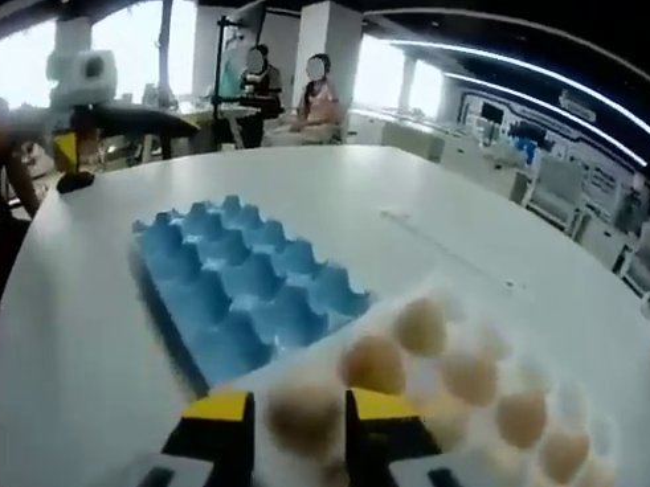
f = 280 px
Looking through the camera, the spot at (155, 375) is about 14.8 centimeters away.
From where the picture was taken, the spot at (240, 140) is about 209.6 centimeters away.
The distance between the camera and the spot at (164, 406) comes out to 13.1 centimeters.
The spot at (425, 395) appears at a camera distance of 13.9 centimeters.
